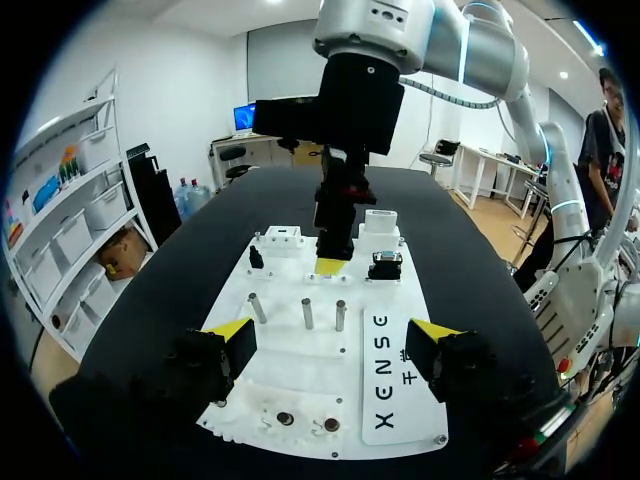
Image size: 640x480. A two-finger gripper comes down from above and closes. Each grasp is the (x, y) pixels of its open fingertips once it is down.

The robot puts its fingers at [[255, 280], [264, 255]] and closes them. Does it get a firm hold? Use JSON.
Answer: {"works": true}

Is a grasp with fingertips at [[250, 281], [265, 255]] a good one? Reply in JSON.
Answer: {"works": true}

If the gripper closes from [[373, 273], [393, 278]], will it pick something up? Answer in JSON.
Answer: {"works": false, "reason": "too_narrow"}

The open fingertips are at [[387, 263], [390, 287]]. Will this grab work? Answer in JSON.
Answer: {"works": true}

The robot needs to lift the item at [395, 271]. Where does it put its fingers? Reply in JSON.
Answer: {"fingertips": [[355, 271], [410, 280]]}

